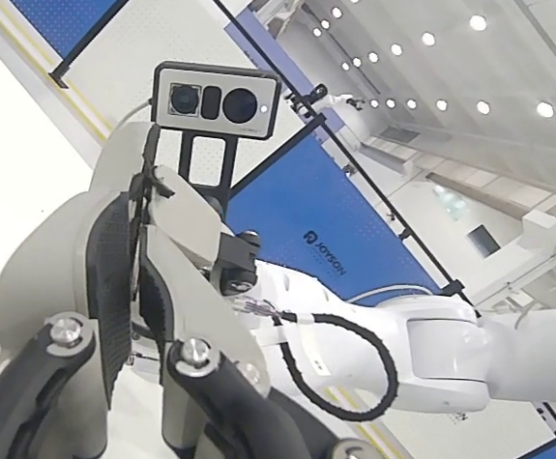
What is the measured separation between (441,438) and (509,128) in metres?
4.220

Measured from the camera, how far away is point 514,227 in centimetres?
640.0

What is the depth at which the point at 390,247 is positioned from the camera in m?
3.270

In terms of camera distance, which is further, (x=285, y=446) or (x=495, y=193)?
(x=495, y=193)

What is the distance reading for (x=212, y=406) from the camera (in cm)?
8.1

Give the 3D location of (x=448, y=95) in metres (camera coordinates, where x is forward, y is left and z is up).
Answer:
(6.783, -2.152, 1.745)

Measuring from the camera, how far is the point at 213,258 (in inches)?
6.49

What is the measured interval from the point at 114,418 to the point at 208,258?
0.903ft

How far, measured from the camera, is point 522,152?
6532 mm

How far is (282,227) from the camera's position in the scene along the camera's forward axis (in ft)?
10.512

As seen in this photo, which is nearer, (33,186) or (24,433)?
(24,433)

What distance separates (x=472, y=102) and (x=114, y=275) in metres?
7.098

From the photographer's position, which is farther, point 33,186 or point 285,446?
point 33,186

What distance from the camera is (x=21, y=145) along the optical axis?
0.506 meters

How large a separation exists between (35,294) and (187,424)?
41mm

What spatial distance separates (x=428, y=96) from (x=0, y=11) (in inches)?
220.17

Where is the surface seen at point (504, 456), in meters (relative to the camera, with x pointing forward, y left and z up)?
(3.862, -1.649, -1.685)

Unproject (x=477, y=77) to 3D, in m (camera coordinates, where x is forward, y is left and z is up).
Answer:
(6.242, -2.301, 1.795)

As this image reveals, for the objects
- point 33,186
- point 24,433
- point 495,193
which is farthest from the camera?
point 495,193

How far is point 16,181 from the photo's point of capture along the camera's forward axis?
449 mm

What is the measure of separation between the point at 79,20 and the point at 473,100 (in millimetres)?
5313

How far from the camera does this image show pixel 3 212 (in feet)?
1.287

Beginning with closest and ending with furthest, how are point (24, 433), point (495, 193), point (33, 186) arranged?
point (24, 433)
point (33, 186)
point (495, 193)
